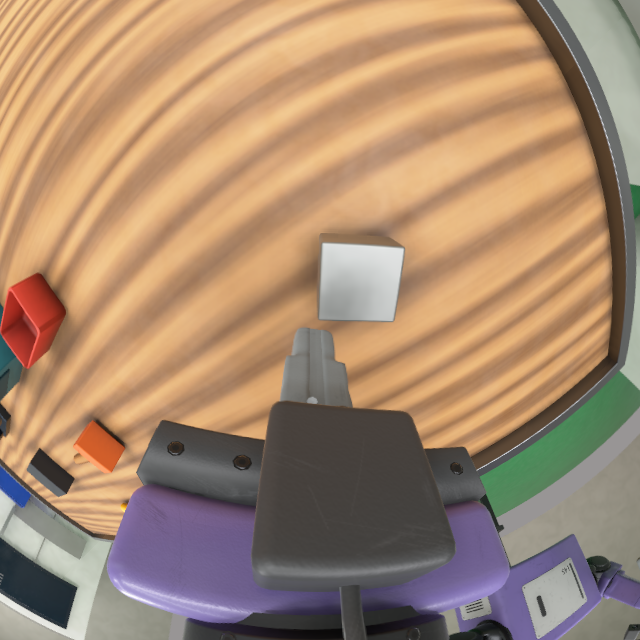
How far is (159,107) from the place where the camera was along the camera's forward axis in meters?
0.129

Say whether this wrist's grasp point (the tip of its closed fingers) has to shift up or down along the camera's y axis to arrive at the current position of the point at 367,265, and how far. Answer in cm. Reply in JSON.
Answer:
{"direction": "up", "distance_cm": 4.8}

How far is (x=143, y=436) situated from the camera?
0.907ft

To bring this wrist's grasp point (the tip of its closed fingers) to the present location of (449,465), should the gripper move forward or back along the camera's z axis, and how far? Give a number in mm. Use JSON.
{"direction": "back", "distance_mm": 90}

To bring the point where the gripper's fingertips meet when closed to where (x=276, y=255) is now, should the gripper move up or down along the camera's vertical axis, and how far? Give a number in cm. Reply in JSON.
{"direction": "up", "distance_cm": 6.1}

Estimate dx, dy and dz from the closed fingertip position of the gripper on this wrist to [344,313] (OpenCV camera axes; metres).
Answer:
(0.020, -0.021, 0.012)

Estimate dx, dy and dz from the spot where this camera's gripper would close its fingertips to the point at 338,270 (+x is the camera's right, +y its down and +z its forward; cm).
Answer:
(1.6, -4.5, -0.1)

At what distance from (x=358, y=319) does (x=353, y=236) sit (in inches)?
2.10

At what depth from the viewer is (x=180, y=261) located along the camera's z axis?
0.183 meters

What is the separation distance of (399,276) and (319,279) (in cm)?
4.8

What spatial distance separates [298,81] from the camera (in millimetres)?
130

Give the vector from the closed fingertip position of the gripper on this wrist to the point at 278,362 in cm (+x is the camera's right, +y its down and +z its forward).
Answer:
(-2.9, 1.9, 6.8)

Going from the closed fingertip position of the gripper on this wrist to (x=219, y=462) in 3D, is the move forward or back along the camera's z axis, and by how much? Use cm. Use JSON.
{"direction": "back", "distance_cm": 9.9}

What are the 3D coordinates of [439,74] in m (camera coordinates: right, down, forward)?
(0.083, -0.171, 0.124)

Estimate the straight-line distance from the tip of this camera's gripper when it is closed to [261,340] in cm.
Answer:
7.1

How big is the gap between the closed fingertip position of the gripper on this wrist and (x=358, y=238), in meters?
0.074

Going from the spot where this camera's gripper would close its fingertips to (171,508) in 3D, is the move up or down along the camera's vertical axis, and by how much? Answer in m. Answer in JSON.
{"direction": "down", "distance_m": 0.024}

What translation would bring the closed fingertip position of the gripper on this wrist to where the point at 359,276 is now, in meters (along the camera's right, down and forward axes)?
(0.028, -0.042, 0.001)

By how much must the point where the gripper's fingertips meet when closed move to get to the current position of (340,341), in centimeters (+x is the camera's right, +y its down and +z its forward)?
(2.2, 0.0, 6.1)

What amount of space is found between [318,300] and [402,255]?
2.25 inches
